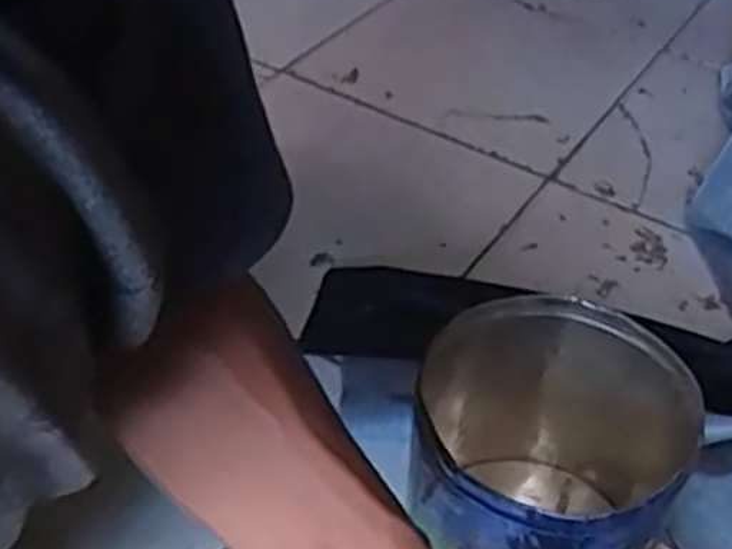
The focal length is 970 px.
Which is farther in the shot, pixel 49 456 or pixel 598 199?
pixel 598 199

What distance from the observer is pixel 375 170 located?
2.866 feet

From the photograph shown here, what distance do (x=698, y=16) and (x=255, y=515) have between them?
867 mm

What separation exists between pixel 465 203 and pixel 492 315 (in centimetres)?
30.2

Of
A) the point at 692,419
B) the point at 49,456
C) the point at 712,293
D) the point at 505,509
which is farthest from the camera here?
the point at 712,293

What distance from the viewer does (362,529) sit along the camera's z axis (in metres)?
0.38

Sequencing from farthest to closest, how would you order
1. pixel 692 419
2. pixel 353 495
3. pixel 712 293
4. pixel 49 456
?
pixel 712 293
pixel 692 419
pixel 353 495
pixel 49 456

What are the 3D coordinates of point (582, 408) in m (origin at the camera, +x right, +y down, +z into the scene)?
(0.134, 0.083, 0.589)

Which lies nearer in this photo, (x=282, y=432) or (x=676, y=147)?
(x=282, y=432)

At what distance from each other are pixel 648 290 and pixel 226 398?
1.548ft

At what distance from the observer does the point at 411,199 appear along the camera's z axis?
2.795 feet

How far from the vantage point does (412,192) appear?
86.0 cm

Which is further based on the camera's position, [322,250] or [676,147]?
[676,147]

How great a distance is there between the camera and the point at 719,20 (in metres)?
1.04

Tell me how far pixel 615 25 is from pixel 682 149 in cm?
22.5

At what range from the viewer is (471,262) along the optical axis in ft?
2.57

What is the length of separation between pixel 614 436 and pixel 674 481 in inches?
5.59

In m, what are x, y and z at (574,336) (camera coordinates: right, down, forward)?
(0.119, 0.036, 0.550)

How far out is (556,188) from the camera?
85.7cm

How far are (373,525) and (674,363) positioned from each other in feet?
0.71

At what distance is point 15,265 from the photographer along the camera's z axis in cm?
21.2

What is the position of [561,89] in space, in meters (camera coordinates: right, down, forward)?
(0.196, -0.185, 0.976)

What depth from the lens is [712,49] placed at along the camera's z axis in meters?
1.02
